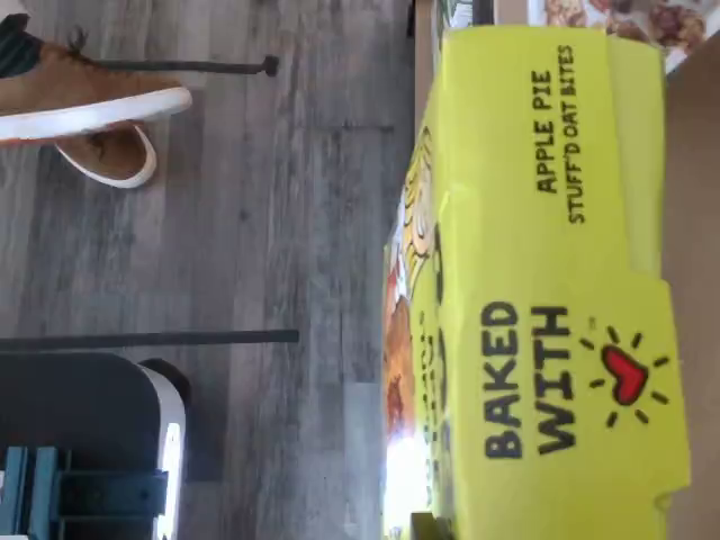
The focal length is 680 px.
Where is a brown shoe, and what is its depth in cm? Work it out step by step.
Pixel: (118, 158)
Edge pixels: (77, 167), (154, 151)
Size in pixels = √((154 − 77)² + (167 − 151)²) = 79 px
True size ≈ 11.9 cm
Distance from the camera = focal length × true size / size in pixels = 680 × 11.9 / 79 = 102.4 cm
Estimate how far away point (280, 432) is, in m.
1.001
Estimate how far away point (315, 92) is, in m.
1.148
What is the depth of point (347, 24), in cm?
118.5
